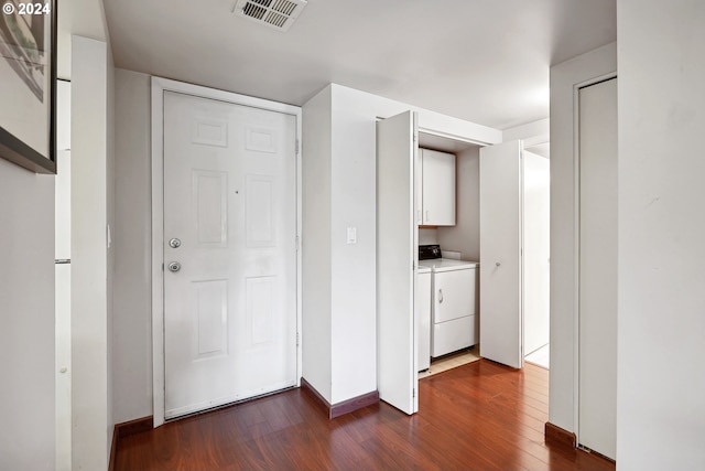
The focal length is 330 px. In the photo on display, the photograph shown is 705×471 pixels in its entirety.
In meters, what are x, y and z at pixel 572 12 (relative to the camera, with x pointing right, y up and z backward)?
(1.03, 1.04, -1.56)

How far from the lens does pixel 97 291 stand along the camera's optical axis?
1.56 metres

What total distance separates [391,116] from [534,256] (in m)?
1.99

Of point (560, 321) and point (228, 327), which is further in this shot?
point (228, 327)

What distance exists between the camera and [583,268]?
1936 millimetres

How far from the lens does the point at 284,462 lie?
71.2 inches

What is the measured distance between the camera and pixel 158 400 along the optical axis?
2.14 meters

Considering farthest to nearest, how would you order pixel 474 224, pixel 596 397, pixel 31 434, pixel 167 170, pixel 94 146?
pixel 474 224
pixel 167 170
pixel 596 397
pixel 94 146
pixel 31 434

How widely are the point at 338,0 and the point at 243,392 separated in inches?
99.8

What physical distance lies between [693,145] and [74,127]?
7.40 ft

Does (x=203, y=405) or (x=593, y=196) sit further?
(x=203, y=405)

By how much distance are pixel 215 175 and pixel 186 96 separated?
557 mm

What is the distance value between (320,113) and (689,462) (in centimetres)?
242

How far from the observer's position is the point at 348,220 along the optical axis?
2359 mm

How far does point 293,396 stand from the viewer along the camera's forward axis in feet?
8.34

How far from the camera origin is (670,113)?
0.86 m

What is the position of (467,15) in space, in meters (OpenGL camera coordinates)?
(0.55, 1.04, -1.58)

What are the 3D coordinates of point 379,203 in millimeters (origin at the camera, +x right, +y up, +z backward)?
(203, 240, -2504)

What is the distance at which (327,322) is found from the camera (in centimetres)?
232

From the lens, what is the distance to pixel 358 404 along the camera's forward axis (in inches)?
93.4

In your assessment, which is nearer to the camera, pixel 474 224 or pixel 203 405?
pixel 203 405

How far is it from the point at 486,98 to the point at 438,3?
1257mm

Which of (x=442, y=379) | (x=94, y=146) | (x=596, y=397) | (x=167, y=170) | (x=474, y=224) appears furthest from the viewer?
(x=474, y=224)
